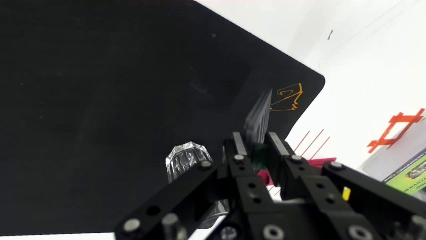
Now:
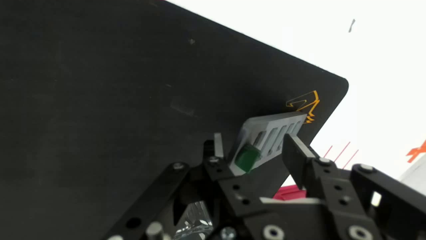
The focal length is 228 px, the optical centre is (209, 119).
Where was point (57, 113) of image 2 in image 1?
[106, 82]
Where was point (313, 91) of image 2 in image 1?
[298, 83]
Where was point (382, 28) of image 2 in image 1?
[352, 39]
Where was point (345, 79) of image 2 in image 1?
[323, 76]
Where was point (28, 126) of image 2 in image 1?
[82, 90]
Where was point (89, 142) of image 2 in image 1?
[124, 108]
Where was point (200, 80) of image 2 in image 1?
[215, 66]
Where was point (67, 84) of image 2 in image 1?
[118, 59]
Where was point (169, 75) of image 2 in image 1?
[193, 60]
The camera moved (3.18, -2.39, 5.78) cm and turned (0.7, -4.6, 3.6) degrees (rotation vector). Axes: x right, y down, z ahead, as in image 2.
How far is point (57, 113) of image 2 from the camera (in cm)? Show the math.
Match in image 1: (106, 82)
Lens distortion: small
With the camera's turn undone = (106, 82) rotated by (-0.7, 4.6, -3.6) degrees = (126, 92)
Parallax in x = 126 - 57 = 69 px
Pixels from centre = 126 - 209 = -83 px
Depth = (focal length × move right - pixels from centre × move ahead) / parallax = (228 × 3.18 - (-83) × 5.78) / 69 = (725.04 - (-479.74)) / 69 = 1204.78 / 69 = 17.5 cm
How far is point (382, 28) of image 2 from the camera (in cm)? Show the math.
Match in image 1: (352, 39)
Lens distortion: small
With the camera's turn undone = (352, 39) rotated by (-0.7, 4.6, -3.6) degrees = (373, 28)
Parallax in x = 373 - 382 = -9 px, too small to triangulate
Depth ≈ 23.3 cm
